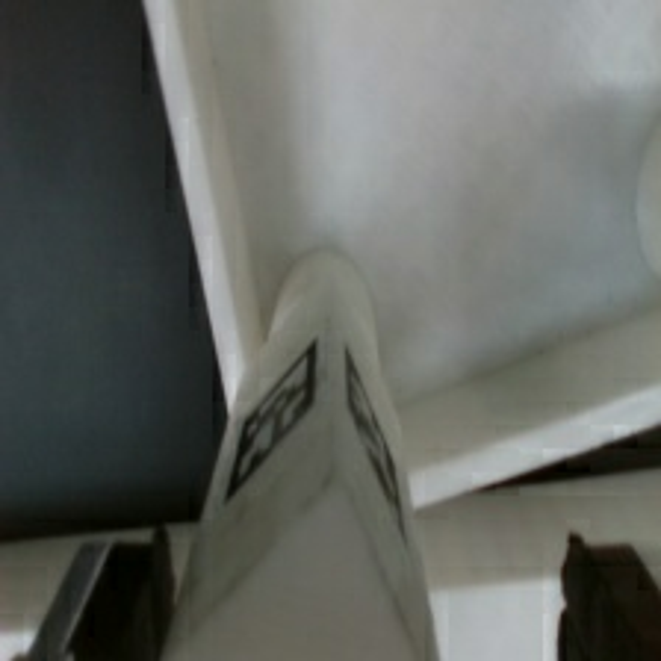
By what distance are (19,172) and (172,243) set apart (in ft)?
0.15

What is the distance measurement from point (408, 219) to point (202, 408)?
3.00 inches

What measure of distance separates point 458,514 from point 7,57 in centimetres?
15.7

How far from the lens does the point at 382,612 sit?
0.205 feet

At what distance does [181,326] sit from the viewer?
0.15 metres

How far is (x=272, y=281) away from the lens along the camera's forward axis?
0.474 feet

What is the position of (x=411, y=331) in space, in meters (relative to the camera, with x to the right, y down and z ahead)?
(0.024, 0.001, 0.148)

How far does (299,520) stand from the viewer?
0.06 m

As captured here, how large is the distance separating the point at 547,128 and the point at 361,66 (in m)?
0.06

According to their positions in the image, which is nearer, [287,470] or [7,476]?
[287,470]

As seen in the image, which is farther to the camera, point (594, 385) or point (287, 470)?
point (594, 385)

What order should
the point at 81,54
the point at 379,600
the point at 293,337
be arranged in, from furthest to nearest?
the point at 81,54
the point at 293,337
the point at 379,600

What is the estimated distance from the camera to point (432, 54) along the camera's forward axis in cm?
13.3

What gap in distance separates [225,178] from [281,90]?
0.02 meters

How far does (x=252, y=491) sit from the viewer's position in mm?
76

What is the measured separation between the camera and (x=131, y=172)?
142 millimetres

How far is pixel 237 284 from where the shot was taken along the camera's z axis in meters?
0.12

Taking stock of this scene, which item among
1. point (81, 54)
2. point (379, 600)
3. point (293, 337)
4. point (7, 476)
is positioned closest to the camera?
point (379, 600)

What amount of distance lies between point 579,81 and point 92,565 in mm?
139

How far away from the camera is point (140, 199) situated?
144mm

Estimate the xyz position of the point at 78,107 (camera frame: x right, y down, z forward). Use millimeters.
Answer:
(-76, -36, 139)

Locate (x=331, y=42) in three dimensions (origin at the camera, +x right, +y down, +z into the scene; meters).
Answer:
(-0.001, -0.045, 0.133)

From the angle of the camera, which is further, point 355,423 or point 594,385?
point 594,385
